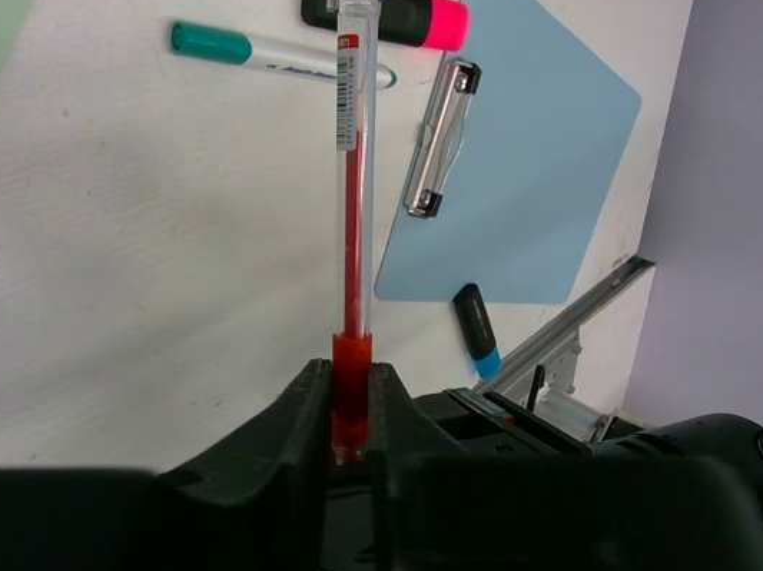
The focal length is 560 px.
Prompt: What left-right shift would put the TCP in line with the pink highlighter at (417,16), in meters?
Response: right: 0.029

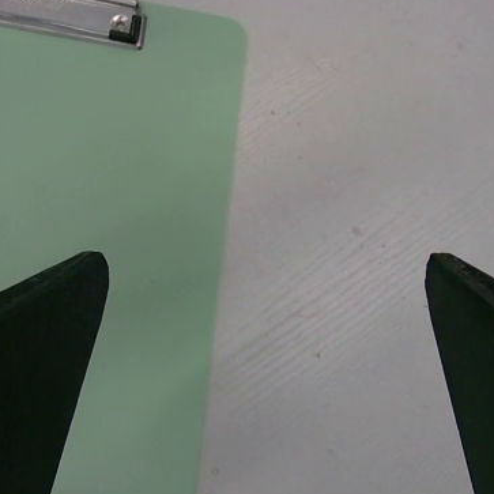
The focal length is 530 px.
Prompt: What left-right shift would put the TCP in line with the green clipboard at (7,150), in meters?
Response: left: 0.144

